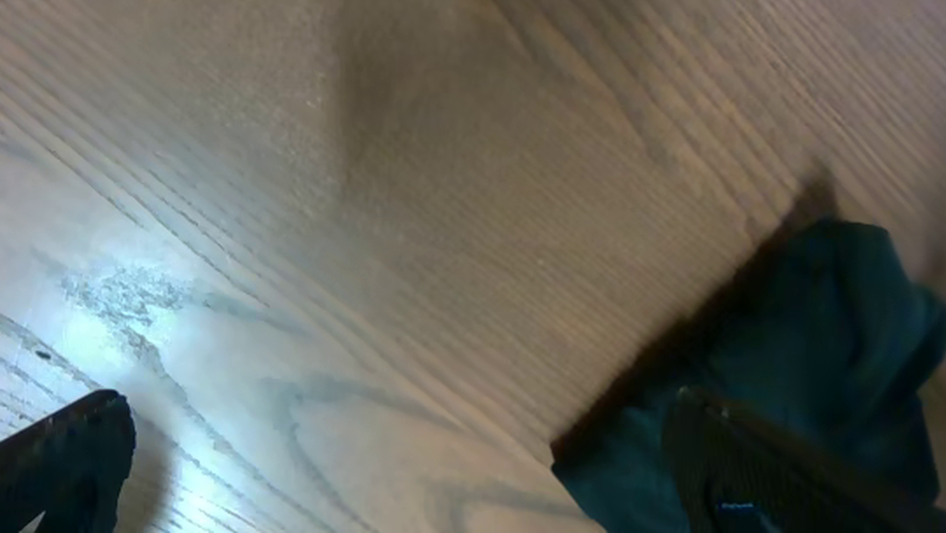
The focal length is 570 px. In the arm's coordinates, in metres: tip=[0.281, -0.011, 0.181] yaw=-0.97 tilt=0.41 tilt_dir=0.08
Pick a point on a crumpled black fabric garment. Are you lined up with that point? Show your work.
Crumpled black fabric garment: pixel (817, 339)
Spot straight below the gripper: (313, 246)
Error right in the image ≈ 0.274 m
Error up in the image ≈ -0.052 m
Image right, in the arm's axes = (cos(yaw), sin(yaw)) = (cos(-0.97), sin(-0.97)) = (0.565, -0.825)
Image up, in the arm's axes = (-sin(yaw), cos(yaw)) = (0.825, 0.565)
Move = error right × image right + error up × image up = 0.274 × (0.565, -0.825) + (-0.052) × (0.825, 0.565) = (0.112, -0.255) m
Goal = tip + move = (0.281, -0.011) + (0.112, -0.255) = (0.393, -0.266) m
Distance to move = √(0.112² + (-0.255)²) = 0.279 m
Lined up (within 0.02 m)? 0.279 ≥ 0.02, so no
